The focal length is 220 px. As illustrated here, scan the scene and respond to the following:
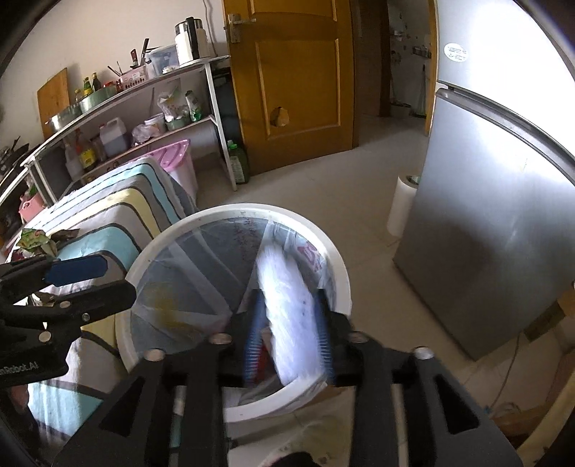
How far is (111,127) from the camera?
0.83 metres

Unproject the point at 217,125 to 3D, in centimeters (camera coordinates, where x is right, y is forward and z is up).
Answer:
(-32.3, 91.4, 55.4)

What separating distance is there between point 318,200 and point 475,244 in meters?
0.77

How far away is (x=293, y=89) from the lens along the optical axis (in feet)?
3.38

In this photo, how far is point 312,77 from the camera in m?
1.01

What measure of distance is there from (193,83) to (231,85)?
12.27 inches

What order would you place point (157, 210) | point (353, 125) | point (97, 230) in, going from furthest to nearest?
point (353, 125) → point (157, 210) → point (97, 230)

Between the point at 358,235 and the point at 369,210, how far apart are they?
189 millimetres

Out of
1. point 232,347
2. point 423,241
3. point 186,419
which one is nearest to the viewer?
point 186,419

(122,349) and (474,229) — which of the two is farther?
(474,229)

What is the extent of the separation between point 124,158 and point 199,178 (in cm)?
52.8

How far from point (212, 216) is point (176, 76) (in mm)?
965

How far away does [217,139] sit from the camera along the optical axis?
129.0 centimetres

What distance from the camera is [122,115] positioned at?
3.001 feet

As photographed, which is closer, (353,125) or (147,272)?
(147,272)

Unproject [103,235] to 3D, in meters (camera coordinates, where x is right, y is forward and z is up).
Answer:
(-0.230, 0.210, 0.008)

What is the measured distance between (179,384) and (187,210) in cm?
54.1

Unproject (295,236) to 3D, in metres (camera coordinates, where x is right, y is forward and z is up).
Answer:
(0.011, 0.258, 0.006)

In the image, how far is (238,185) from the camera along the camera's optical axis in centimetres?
122.2

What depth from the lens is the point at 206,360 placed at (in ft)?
0.21

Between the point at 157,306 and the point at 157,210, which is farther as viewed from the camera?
the point at 157,210

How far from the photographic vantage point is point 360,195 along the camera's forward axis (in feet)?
3.52

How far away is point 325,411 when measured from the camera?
437 mm
